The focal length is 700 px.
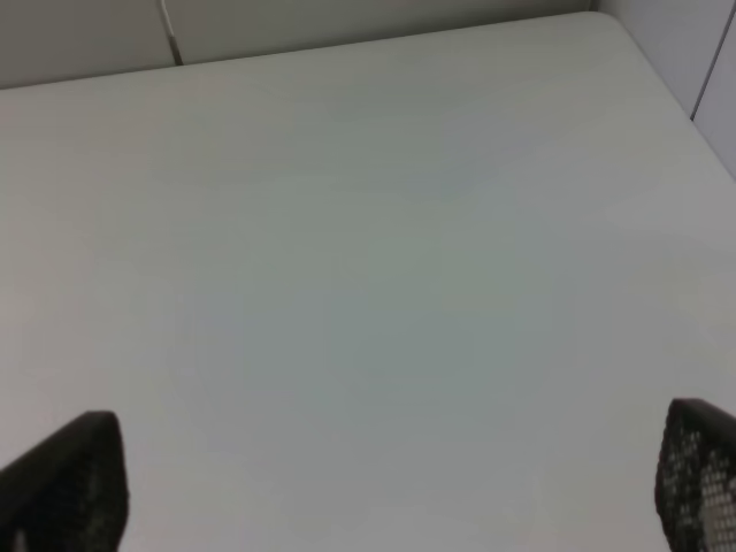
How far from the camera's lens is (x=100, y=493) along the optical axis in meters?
0.10

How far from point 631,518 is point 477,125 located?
0.34m

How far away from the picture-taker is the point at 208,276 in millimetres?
494

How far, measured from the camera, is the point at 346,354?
1.465 feet

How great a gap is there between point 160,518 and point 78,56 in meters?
0.44

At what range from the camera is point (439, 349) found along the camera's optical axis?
446 millimetres

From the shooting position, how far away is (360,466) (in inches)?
15.66

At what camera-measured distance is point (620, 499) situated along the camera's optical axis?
1.243ft

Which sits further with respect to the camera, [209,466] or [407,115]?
[407,115]

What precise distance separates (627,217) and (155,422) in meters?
0.35

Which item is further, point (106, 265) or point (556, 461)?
point (106, 265)

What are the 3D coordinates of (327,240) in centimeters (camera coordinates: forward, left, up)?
(51.1, 3.3, 2.6)

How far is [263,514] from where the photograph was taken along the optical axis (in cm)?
38.3

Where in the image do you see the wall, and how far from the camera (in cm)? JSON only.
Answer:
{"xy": [713, 93], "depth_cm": 54.5}

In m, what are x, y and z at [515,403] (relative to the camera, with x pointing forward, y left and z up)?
(0.419, -0.086, -0.075)

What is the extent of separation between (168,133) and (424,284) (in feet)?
0.89

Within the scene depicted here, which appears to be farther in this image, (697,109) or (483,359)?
(697,109)

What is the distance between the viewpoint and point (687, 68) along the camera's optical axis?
57.5cm
